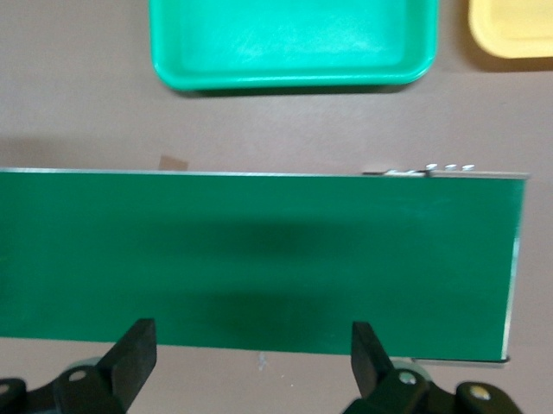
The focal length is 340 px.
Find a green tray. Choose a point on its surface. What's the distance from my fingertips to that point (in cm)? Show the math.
Where the fingertips would meet: pixel (256, 330), depth ≈ 16.4 cm
Green tray: pixel (210, 43), depth ≈ 32.0 cm
Forward = object depth − fingertip depth = 32.0 − 16.4 = 15.6 cm
Right of the fingertips ≈ -5.5 cm
Down from the fingertips ≈ -21.9 cm
Total distance = √(forward² + right² + down²) = √(15.6² + (-5.5)² + (-21.9)²) = 27.4 cm
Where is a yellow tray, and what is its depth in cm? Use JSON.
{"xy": [511, 29], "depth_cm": 30.0}
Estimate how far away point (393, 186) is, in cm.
25.8
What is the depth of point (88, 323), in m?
0.286
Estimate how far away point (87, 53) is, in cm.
32.9
